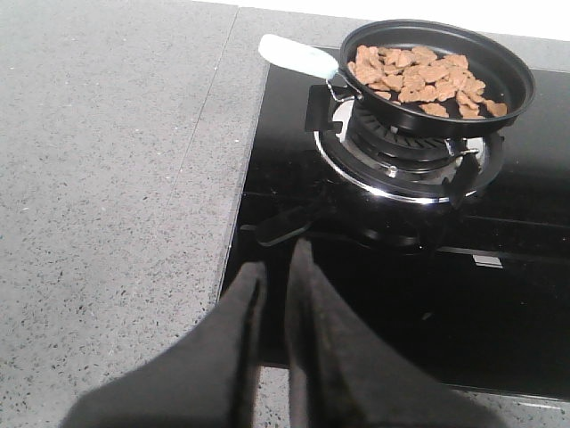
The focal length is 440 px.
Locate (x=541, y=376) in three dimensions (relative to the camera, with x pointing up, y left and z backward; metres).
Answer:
(-0.118, -0.166, -0.284)

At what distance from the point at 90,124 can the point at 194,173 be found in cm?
12.6

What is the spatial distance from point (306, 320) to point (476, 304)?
0.259m

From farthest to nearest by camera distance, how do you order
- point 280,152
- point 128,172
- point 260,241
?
point 280,152 > point 128,172 > point 260,241

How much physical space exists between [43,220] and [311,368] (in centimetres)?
32.8

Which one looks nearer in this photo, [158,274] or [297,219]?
[158,274]

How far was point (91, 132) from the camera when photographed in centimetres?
42.4

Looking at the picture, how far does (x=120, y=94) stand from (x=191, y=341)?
0.441 meters

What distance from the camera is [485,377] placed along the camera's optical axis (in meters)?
0.282

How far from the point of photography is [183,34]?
56.9 cm

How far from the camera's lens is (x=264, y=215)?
363 mm

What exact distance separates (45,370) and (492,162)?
39.5cm

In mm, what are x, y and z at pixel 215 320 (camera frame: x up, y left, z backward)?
(-26, 14, -89)

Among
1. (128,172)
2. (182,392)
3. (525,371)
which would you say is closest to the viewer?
(182,392)

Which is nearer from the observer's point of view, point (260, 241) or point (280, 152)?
point (260, 241)

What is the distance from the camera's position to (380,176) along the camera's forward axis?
0.380 m

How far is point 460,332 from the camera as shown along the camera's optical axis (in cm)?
30.1

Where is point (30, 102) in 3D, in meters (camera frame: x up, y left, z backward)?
(0.093, 0.260, -0.449)

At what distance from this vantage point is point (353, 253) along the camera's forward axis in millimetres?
341

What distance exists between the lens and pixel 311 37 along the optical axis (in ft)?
1.920

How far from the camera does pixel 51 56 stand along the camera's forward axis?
51.0 cm

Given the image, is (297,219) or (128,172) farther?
(128,172)

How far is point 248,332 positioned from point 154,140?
36.5 cm
